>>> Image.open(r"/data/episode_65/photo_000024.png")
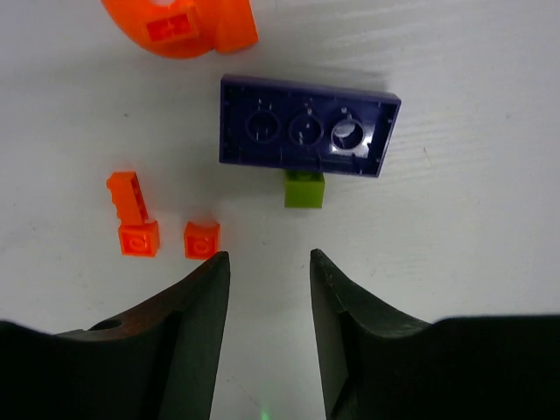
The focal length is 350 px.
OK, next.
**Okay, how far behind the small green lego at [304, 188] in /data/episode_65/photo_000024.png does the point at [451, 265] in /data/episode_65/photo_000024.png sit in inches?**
1.8 in

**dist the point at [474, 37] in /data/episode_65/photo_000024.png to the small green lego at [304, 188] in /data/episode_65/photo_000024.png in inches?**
3.2 in

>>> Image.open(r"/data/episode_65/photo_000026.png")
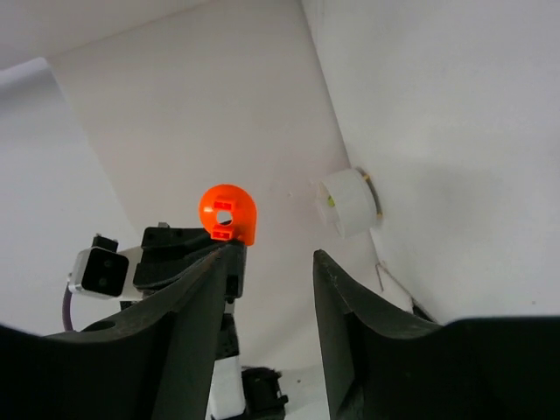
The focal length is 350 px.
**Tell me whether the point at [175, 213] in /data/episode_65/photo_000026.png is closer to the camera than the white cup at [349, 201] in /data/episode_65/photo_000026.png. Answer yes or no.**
no

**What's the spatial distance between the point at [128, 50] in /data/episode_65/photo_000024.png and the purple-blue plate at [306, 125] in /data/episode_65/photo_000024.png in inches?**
2.7 in

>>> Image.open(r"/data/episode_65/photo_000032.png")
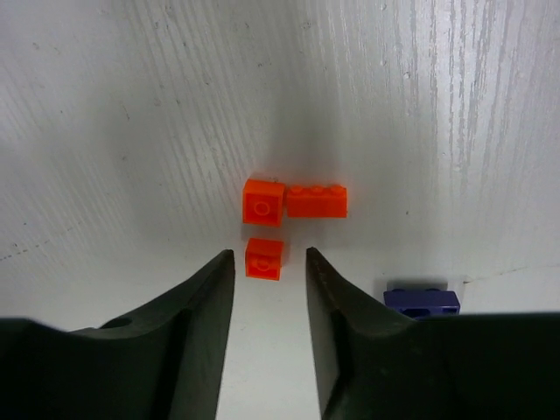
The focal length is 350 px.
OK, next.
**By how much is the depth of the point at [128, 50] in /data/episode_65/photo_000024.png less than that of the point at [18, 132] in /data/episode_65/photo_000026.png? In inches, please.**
25.6 in

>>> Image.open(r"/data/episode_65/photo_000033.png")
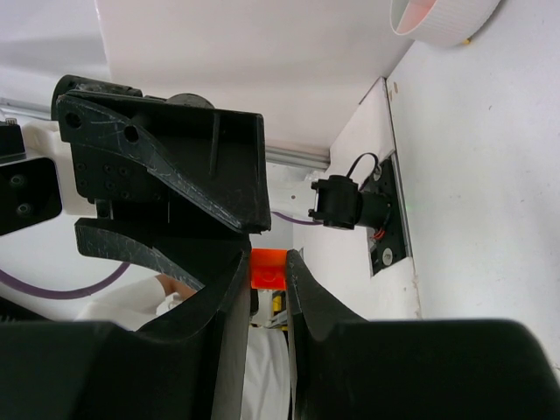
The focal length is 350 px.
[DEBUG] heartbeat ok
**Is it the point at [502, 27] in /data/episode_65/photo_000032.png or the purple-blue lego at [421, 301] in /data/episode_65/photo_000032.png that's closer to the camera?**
the point at [502, 27] in /data/episode_65/photo_000032.png

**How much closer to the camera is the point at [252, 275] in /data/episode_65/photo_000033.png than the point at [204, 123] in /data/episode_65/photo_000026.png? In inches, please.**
25.0 in

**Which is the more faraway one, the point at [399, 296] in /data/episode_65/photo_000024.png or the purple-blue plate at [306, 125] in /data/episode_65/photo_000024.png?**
the point at [399, 296] in /data/episode_65/photo_000024.png

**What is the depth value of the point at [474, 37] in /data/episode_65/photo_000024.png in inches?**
4.7 in

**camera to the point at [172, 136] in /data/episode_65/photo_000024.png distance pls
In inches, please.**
5.5 in

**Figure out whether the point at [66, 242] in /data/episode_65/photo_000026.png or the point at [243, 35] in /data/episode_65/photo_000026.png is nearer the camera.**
the point at [243, 35] in /data/episode_65/photo_000026.png

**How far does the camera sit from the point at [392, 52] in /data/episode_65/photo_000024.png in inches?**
4.8 in

